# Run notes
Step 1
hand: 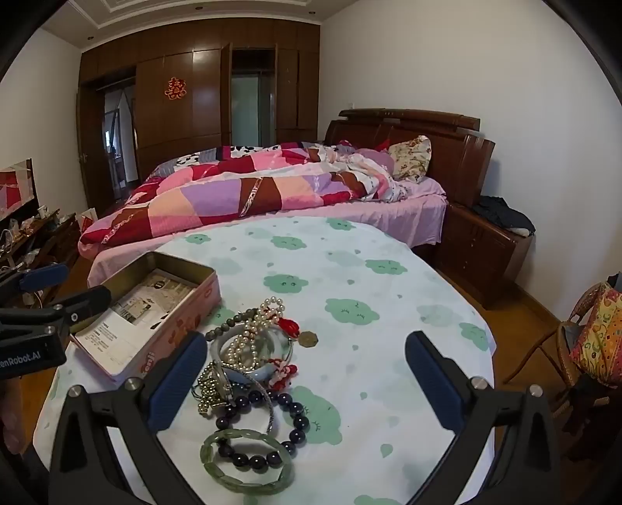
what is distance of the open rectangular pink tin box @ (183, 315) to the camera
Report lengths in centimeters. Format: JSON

{"result_cm": 24.0}

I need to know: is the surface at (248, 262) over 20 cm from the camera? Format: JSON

{"result": true}

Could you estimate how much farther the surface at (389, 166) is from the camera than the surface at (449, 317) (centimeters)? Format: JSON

{"result_cm": 114.7}

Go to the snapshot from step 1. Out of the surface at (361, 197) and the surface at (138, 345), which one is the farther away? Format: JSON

{"result": "surface at (361, 197)"}

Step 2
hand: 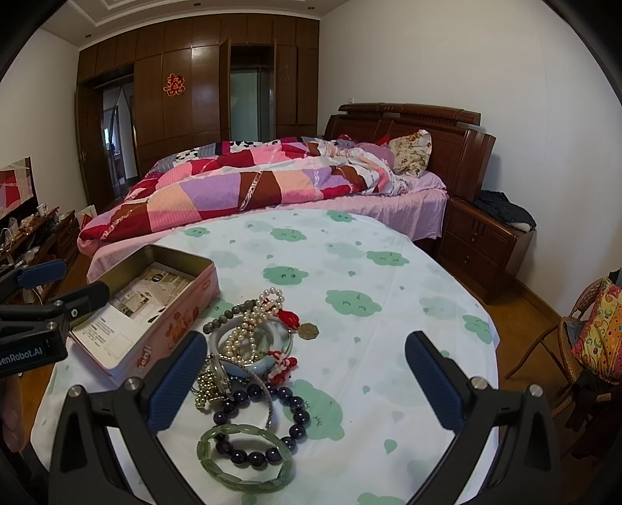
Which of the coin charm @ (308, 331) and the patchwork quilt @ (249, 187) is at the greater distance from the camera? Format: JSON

{"result": "patchwork quilt"}

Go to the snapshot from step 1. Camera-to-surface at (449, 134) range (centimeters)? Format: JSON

{"result_cm": 123.3}

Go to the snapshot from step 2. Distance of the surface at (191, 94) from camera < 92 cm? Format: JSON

{"result": false}

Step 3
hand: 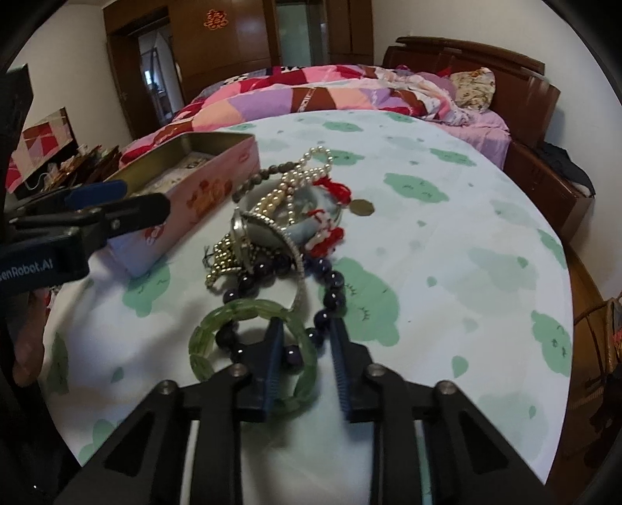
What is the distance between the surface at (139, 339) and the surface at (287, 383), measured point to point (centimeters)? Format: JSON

{"result_cm": 10.6}

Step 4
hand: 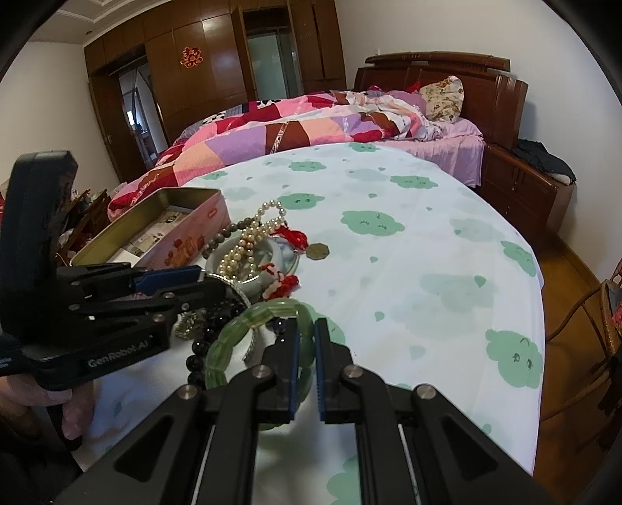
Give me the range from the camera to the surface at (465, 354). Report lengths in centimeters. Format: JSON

{"result_cm": 12.3}

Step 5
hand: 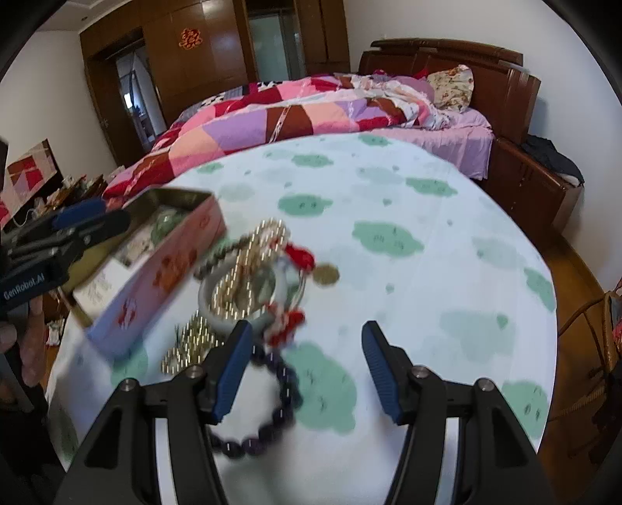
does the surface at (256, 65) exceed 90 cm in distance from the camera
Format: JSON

{"result": true}

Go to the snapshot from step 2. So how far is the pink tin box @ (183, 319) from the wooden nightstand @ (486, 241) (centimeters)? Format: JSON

{"result_cm": 140.7}

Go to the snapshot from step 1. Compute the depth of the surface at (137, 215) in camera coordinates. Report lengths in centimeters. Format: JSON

{"result_cm": 78.6}

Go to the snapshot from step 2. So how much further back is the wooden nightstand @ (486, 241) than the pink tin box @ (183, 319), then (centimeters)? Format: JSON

{"result_cm": 78.7}

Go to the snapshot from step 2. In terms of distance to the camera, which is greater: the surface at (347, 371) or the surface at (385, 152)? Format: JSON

{"result": "surface at (385, 152)"}

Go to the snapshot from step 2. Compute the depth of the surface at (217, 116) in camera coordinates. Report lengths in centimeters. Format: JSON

{"result_cm": 261.2}

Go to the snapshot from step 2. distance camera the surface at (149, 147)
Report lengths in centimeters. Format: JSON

{"result_cm": 241.4}

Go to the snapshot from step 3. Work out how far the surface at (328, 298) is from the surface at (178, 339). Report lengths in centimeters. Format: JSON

{"result_cm": 9.8}

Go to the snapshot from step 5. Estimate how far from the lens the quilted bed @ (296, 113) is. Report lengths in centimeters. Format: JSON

{"result_cm": 81.0}

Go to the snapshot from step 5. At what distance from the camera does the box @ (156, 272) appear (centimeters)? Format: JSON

{"result_cm": 18.6}

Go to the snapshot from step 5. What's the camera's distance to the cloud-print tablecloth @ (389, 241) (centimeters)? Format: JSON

{"result_cm": 21.6}

